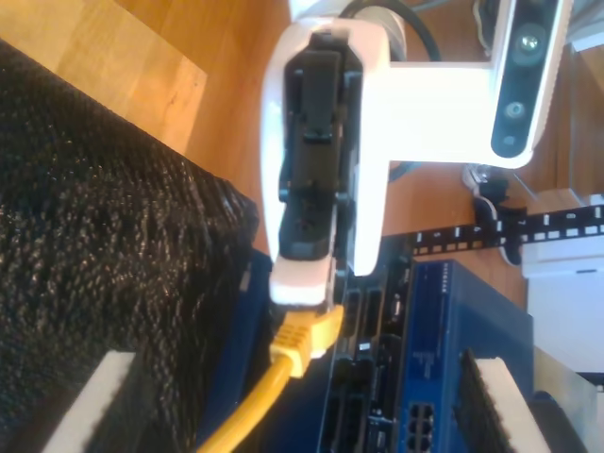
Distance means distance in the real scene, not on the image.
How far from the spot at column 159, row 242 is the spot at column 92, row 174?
I get 3.6 inches.

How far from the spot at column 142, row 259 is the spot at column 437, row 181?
I get 86.3 inches.

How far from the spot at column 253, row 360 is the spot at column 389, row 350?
I get 8.0 inches.

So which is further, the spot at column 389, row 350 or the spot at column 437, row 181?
The spot at column 437, row 181, by depth.

